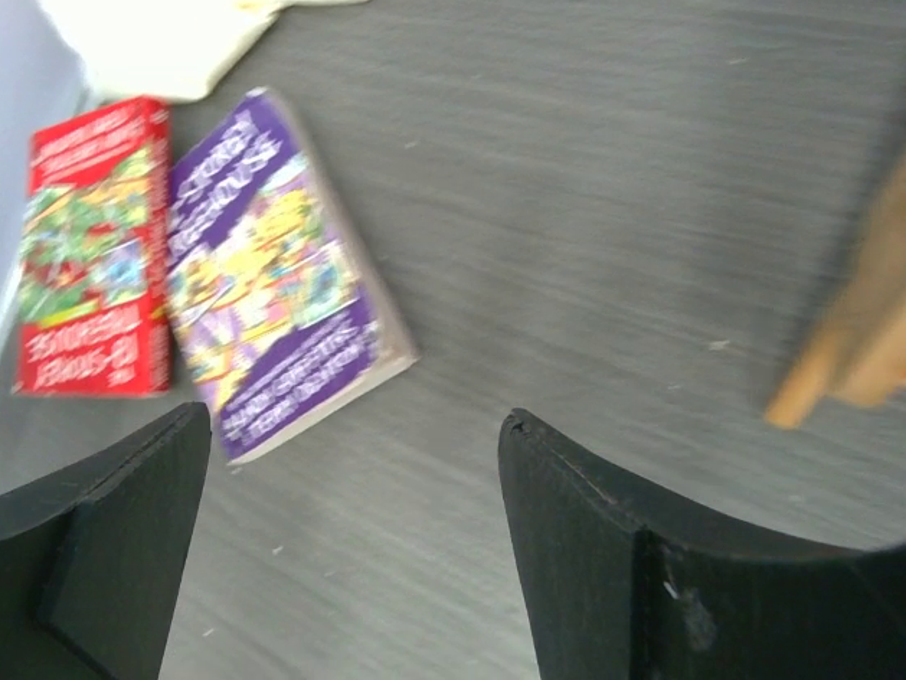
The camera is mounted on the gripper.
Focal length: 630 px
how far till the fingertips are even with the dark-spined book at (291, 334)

Approximately 0.155 m.

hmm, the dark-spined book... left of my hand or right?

Left.

